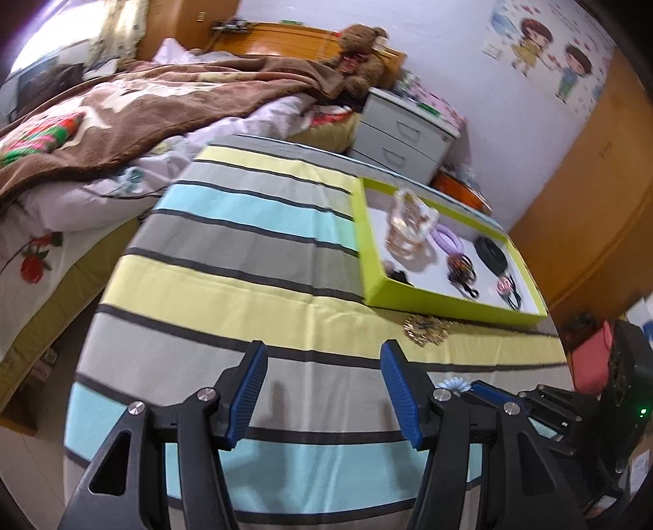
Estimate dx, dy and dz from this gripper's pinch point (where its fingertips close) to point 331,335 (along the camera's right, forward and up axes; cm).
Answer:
(0.6, 3.6, -0.2)

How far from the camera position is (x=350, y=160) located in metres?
0.355

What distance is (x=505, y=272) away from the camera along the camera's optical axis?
11.39 inches

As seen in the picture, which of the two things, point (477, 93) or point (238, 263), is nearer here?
point (238, 263)

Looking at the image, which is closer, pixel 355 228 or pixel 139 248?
pixel 139 248

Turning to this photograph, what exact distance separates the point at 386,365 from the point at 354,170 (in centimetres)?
29.8

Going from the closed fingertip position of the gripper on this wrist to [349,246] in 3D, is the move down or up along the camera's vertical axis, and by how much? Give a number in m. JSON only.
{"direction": "up", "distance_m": 0.066}

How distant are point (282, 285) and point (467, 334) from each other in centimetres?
17.6

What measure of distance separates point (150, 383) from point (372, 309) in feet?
0.532

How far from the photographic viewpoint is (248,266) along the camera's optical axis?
0.587ft

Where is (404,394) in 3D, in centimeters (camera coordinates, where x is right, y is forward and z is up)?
(3.0, 8.2, -4.2)

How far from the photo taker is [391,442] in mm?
131

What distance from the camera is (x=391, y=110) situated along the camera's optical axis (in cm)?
80.9

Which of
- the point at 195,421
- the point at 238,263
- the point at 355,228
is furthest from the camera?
the point at 355,228

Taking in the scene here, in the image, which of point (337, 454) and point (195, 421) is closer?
point (195, 421)

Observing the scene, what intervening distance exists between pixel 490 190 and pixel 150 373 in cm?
160.6

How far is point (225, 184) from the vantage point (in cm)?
23.0

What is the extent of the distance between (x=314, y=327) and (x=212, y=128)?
47.5 centimetres

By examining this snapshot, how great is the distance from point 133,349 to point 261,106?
2.247ft

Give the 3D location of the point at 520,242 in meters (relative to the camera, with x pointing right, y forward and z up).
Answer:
(1.041, 1.009, 0.201)

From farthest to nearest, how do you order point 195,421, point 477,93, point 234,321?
1. point 477,93
2. point 234,321
3. point 195,421

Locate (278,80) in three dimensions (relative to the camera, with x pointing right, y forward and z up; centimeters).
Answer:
(-15.8, 68.2, 71.8)

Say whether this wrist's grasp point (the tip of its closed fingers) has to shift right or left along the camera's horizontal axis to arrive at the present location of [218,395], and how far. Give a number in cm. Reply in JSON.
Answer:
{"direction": "left", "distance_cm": 3.6}

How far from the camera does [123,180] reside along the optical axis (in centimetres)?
27.9

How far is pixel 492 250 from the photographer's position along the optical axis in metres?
0.316

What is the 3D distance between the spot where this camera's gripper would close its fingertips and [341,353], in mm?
35

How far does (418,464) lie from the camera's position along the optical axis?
0.124 meters
